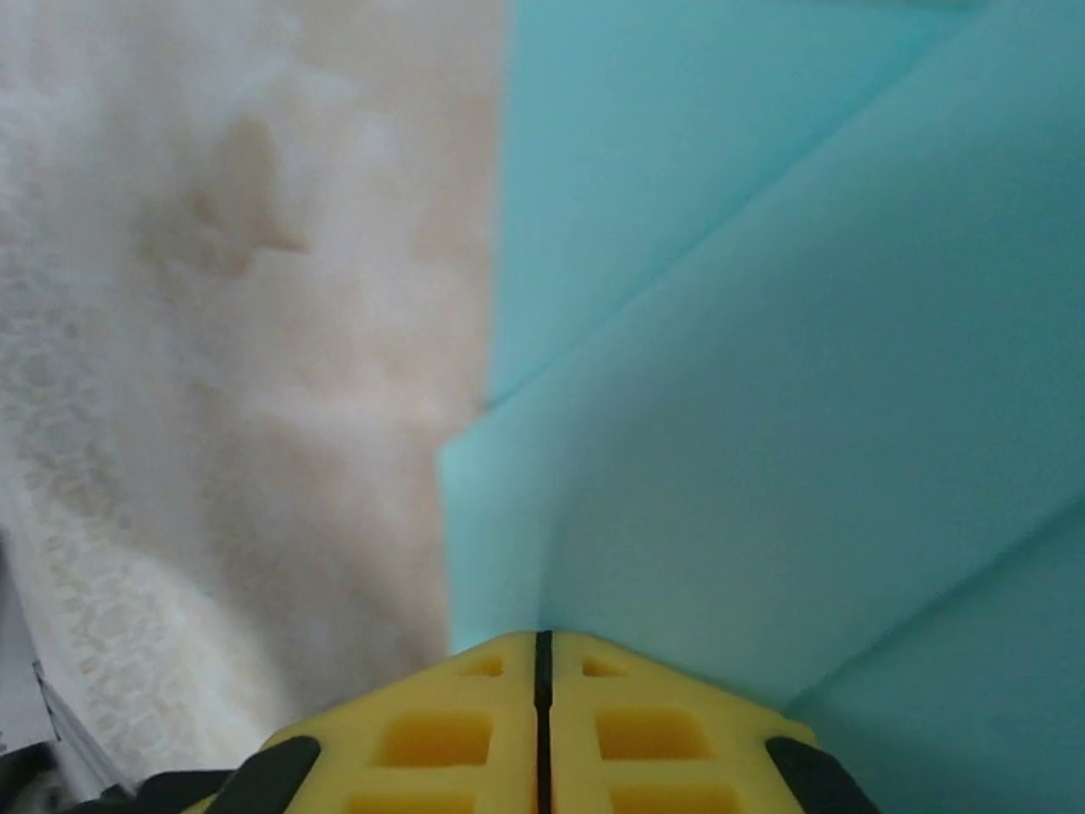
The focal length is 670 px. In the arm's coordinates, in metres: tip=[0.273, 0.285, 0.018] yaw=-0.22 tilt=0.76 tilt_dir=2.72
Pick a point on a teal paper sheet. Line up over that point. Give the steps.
Teal paper sheet: at (826, 419)
Going straight down, the gripper lands at: (576, 645)
Error right in the image: about 0.032 m
Error up in the image: about 0.042 m
Image right, in the arm's axes = (cos(yaw), sin(yaw)) = (cos(-0.22), sin(-0.22)) = (0.976, -0.218)
Image up, in the arm's axes = (-sin(yaw), cos(yaw)) = (0.218, 0.976)
Move = error right * image right + error up * image up = 0.032 * (0.976, -0.218) + 0.042 * (0.218, 0.976) = (0.040, 0.034) m
Goal = tip + move = (0.273, 0.285) + (0.040, 0.034) = (0.313, 0.319) m
Length of the move = sqrt(0.040^2 + 0.034^2) = 0.052 m
Already lined up (within 0.02 m)? 0.052 >= 0.02, so no
